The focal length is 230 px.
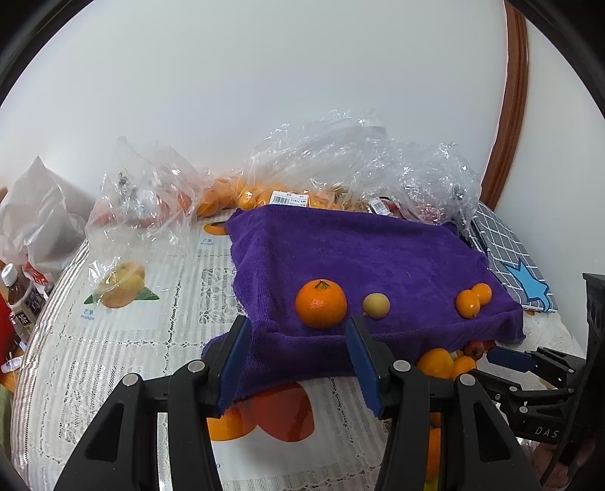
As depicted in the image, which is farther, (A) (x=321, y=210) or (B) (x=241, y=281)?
(A) (x=321, y=210)

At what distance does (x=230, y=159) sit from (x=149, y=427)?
1.364 ft

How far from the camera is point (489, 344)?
0.654 ft

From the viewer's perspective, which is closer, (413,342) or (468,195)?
(413,342)

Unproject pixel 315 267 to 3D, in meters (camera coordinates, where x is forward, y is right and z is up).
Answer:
(0.263, 0.018, -0.007)

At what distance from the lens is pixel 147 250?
0.783 ft

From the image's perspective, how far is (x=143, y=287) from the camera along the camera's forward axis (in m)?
0.20

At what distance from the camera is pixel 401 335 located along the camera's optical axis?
0.16 m

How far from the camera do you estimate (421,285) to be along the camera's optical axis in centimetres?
26.7

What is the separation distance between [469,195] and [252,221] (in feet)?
1.32

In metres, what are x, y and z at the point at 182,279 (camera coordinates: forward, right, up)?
(0.218, -0.120, -0.019)

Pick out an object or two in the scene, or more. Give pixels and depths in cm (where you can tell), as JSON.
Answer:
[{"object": "mandarin", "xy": [320, 304], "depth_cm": 17.7}, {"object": "small yellowish fruit", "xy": [376, 305], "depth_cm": 20.4}, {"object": "white bag", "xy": [38, 211]}, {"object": "purple towel", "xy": [359, 257], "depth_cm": 29.4}, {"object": "drink bottle", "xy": [19, 298]}]

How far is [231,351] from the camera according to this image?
3.38 inches

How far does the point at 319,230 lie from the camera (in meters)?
0.32

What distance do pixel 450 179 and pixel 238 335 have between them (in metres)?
0.45

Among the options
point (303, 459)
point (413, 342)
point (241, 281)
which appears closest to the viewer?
point (303, 459)

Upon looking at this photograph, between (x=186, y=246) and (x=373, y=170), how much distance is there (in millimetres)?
339

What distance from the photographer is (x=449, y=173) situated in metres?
0.35
